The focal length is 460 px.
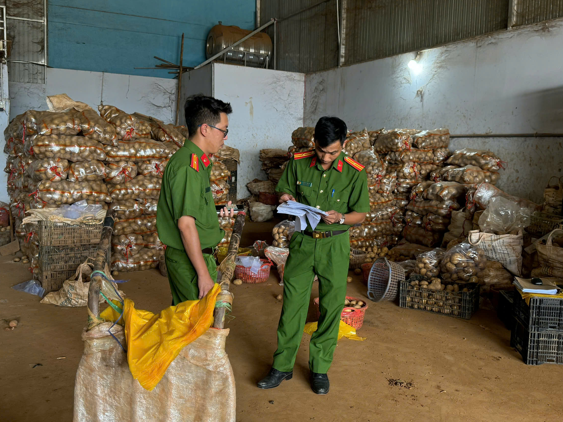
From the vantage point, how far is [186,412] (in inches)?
65.9

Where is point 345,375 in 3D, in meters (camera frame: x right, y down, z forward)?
(0.46, 1.18, 3.32)

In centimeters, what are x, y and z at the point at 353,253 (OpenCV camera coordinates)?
(96, 57, 611)

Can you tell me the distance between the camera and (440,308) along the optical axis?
4574mm

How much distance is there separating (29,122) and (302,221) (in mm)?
3953

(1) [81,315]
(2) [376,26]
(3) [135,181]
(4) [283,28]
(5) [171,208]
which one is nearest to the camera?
(5) [171,208]

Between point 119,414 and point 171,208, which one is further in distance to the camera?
point 171,208

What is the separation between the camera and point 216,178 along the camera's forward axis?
20.1 feet

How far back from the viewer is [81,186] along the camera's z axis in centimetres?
516

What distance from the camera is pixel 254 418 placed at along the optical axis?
2.76 metres

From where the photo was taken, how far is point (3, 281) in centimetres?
540

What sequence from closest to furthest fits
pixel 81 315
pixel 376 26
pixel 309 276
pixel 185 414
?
pixel 185 414 → pixel 309 276 → pixel 81 315 → pixel 376 26

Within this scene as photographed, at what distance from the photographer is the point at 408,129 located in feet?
24.1

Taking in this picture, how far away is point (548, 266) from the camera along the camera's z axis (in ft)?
14.2

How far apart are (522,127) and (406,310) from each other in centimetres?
338

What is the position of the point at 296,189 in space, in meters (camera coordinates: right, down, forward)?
(0.11, -0.16, 3.26)

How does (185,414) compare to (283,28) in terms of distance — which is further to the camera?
(283,28)

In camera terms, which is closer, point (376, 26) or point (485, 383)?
point (485, 383)

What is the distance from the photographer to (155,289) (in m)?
5.14

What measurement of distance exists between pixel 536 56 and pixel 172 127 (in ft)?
16.4

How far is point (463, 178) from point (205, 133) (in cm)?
480

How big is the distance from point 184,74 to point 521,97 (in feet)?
26.0

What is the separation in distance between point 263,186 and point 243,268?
15.9 ft
